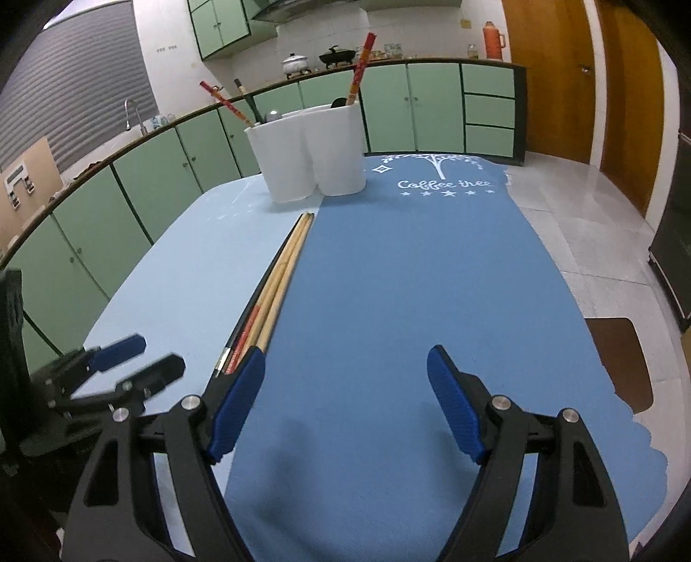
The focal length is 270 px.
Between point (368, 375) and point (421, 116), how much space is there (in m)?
1.910

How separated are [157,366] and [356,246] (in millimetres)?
201

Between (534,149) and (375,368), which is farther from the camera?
(534,149)

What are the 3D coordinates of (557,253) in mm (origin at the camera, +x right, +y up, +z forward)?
(901, 125, 861)

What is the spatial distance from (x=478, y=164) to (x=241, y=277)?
38.9 cm

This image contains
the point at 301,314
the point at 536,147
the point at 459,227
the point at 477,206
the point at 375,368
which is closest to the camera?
the point at 375,368

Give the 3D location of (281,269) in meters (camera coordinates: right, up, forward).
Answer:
(-0.061, 0.013, 0.246)

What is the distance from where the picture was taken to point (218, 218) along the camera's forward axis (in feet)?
1.258

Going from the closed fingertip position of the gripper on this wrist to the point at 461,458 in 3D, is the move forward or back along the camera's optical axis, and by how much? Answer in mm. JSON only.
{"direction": "back", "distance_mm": 20}

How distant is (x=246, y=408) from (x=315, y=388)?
0.265 ft

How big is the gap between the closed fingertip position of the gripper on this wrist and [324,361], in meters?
0.049

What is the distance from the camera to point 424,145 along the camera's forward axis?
5.563ft

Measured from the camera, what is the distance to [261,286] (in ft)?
0.779

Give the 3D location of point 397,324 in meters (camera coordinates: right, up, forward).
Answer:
(0.036, -0.029, 0.183)

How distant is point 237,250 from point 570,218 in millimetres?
1534

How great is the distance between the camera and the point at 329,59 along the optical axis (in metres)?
1.535

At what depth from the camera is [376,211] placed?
0.298m

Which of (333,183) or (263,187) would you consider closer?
(333,183)

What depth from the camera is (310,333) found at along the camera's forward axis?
7.50 inches

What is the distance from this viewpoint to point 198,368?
18.3 cm

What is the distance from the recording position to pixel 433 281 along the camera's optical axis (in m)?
0.206

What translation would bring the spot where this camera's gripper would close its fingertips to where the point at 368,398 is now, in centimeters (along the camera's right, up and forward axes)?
(1.2, -3.3, 1.8)

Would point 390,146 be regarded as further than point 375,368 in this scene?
Yes

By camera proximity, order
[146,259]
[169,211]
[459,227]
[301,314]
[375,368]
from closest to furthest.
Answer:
[375,368], [301,314], [459,227], [146,259], [169,211]

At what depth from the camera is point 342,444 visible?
0.129m

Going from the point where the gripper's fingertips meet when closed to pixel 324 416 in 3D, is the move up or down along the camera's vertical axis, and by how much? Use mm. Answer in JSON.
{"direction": "down", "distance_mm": 43}

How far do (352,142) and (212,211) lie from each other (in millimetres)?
275
